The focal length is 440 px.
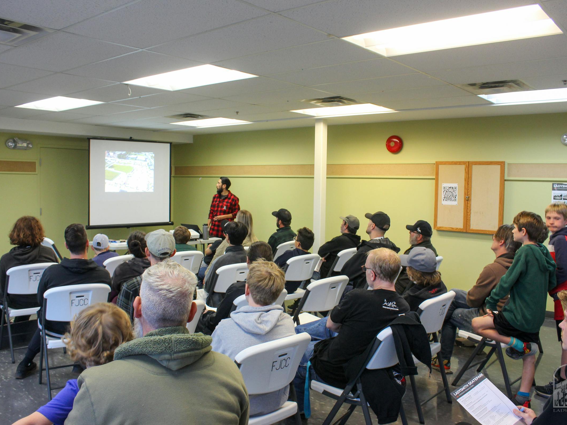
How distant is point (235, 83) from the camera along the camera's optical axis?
409 centimetres

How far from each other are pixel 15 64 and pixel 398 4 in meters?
2.99

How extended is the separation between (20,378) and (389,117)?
512 cm

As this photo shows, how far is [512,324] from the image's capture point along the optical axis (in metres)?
2.98

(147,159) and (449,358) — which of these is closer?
(449,358)

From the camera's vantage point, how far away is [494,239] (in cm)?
363

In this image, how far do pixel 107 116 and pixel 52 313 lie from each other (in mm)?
4215

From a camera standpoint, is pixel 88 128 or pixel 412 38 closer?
pixel 412 38

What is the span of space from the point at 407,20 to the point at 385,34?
0.47 m

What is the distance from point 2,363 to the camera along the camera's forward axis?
3845mm

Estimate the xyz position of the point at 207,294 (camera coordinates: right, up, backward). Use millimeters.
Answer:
(-672, -723, -3897)

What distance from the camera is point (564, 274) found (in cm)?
353

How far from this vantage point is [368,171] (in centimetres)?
683

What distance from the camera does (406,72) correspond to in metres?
3.57

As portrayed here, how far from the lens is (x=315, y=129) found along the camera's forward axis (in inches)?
277

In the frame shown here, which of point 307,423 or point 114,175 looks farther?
point 114,175

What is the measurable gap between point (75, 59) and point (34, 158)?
523 cm

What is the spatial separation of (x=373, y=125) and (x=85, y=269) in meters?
4.84

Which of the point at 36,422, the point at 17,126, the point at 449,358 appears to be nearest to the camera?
the point at 36,422

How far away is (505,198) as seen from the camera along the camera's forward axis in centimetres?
565

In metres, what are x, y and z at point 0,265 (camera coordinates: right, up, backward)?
(-2.52, -0.47, -3.93)

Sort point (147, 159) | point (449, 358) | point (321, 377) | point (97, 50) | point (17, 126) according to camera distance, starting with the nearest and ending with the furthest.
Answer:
point (321, 377) → point (97, 50) → point (449, 358) → point (17, 126) → point (147, 159)

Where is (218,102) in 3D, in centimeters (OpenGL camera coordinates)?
(-76, 130, -519)
